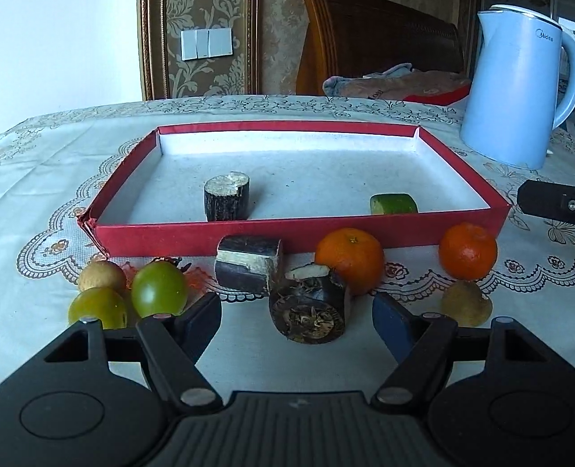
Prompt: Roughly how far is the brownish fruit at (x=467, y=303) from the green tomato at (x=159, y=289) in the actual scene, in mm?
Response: 165 mm.

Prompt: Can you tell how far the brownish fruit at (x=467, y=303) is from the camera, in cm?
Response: 16.1 cm.

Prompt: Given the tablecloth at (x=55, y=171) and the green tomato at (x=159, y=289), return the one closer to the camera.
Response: The green tomato.

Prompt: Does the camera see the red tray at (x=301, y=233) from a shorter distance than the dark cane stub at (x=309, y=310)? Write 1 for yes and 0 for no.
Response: 0

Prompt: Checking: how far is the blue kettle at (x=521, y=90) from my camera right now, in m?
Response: 0.347 m.

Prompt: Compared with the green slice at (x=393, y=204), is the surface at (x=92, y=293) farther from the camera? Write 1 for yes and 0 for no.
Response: 0

